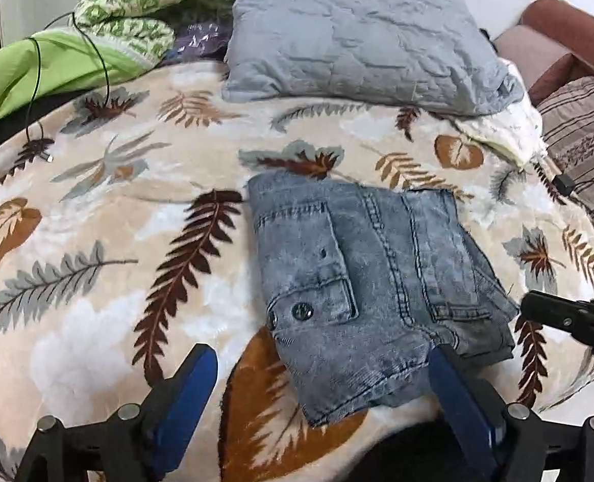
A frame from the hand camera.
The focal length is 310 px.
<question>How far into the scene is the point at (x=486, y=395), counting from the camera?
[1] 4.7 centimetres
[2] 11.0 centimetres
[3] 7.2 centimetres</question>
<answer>[3]</answer>
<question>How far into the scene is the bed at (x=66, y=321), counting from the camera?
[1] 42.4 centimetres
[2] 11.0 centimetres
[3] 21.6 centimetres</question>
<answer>[3]</answer>
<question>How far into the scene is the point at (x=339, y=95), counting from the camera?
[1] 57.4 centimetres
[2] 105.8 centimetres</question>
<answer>[1]</answer>
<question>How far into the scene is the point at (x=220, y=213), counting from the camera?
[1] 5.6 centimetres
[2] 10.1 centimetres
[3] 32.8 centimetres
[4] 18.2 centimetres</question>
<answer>[3]</answer>
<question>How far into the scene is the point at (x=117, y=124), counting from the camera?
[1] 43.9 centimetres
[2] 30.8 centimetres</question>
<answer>[1]</answer>
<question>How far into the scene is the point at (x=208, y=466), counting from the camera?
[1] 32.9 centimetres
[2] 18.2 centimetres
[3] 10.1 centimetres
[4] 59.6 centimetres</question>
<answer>[2]</answer>
